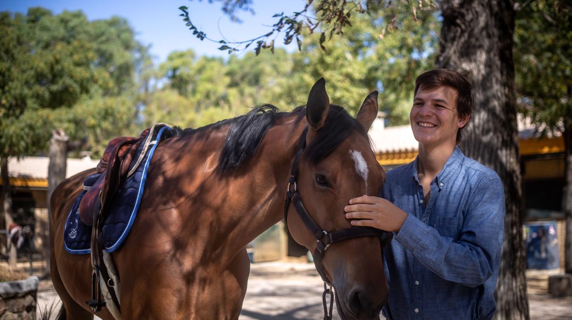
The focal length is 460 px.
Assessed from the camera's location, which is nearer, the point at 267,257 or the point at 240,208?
the point at 240,208

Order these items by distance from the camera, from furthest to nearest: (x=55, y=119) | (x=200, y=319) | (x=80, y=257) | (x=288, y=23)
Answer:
(x=55, y=119) > (x=288, y=23) > (x=80, y=257) > (x=200, y=319)

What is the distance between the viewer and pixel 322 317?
7070 mm

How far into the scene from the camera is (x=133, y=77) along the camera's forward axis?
39656 millimetres

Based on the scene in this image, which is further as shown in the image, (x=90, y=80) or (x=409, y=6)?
(x=90, y=80)

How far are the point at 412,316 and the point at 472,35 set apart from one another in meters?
3.30

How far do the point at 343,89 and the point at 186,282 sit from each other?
65.8 ft

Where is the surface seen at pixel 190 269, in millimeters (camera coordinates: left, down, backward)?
(475, 544, -2309)

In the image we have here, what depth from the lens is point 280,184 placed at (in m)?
2.26

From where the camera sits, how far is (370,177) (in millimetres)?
1870

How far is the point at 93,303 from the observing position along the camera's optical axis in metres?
2.61

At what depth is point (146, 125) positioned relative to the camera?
102 ft

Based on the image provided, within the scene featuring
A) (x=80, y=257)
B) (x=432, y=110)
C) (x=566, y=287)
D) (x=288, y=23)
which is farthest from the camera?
(x=566, y=287)

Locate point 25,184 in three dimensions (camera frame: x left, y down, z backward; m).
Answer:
(8.78, 0.83, -15.65)

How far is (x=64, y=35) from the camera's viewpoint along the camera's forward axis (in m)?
26.9

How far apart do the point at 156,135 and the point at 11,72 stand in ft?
40.2

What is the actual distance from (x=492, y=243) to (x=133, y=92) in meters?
39.1

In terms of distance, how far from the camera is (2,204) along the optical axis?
16047 millimetres

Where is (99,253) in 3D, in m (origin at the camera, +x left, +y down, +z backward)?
(1.03, 0.52, -2.56)

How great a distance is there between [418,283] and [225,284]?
1.02 meters

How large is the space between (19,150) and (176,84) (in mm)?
27496

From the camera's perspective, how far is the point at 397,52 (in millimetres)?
15391
